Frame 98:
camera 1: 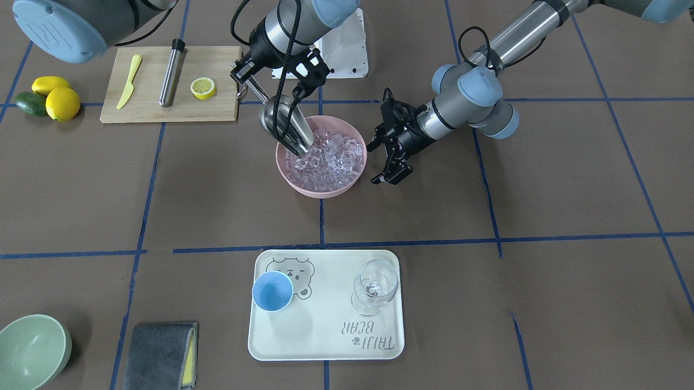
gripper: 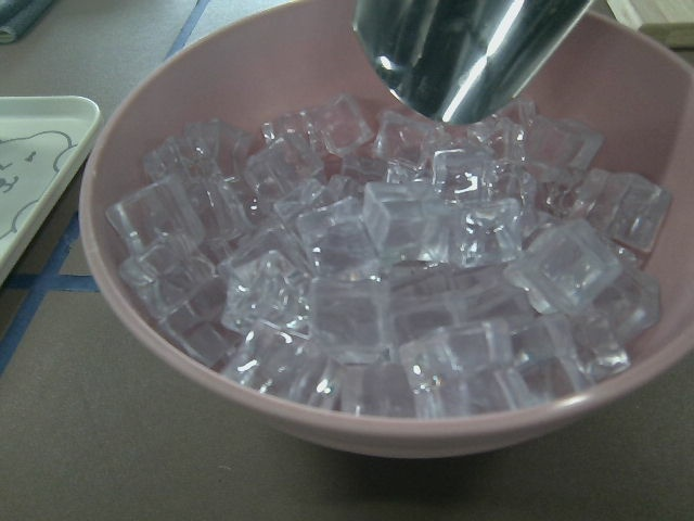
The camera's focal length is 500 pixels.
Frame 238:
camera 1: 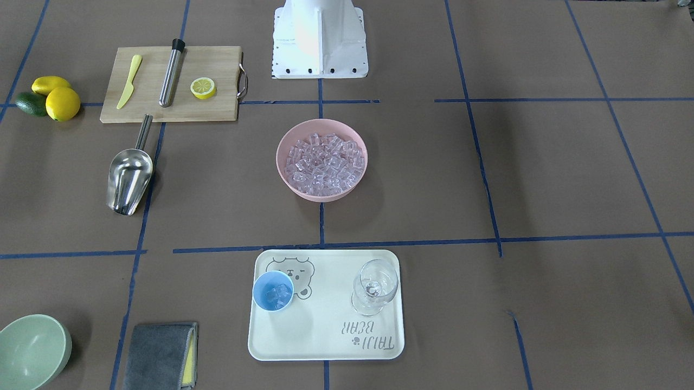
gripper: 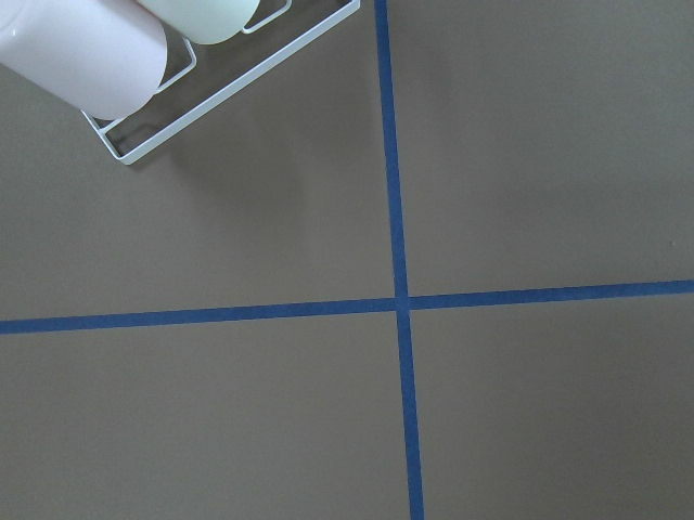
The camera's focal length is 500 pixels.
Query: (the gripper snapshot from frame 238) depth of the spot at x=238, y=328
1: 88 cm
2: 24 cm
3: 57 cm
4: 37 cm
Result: 4
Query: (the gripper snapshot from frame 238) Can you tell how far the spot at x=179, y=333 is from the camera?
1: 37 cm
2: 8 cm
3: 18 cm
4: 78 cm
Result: 1
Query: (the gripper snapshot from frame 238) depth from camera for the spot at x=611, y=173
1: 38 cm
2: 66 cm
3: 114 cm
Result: 1
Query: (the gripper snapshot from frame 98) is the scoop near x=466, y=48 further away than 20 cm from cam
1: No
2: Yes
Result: 1
